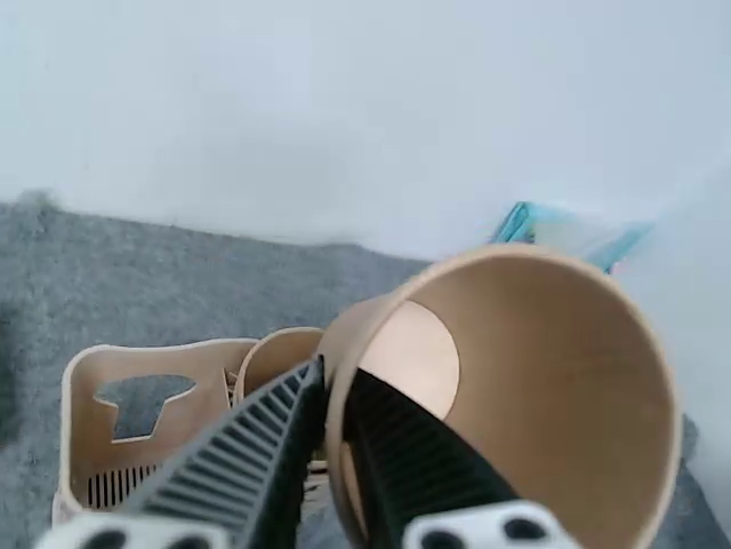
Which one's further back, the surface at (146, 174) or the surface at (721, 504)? The more distant is the surface at (721, 504).
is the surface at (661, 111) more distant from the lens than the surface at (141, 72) yes
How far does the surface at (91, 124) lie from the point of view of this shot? The surface at (91, 124) sits about 40.8 centimetres away.
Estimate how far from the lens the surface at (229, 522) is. It's about 7.7 centimetres away.
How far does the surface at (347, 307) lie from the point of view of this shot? Approximately 50.1 centimetres.
